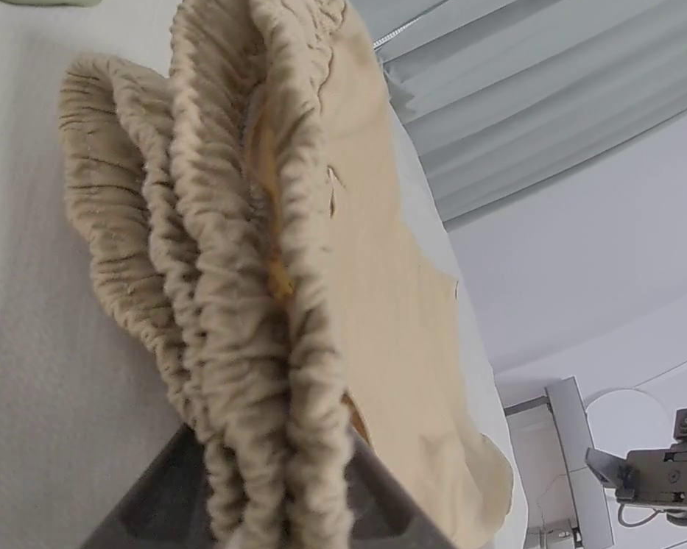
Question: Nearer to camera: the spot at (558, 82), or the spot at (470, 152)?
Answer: the spot at (558, 82)

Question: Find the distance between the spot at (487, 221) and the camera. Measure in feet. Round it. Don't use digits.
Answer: seven feet

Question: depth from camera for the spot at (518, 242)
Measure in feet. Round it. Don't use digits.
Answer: seven feet

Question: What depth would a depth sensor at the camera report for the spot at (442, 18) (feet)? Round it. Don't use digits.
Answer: four feet

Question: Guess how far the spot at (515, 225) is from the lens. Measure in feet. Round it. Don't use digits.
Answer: seven feet

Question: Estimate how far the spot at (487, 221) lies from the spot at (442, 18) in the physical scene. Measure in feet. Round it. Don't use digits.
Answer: four feet

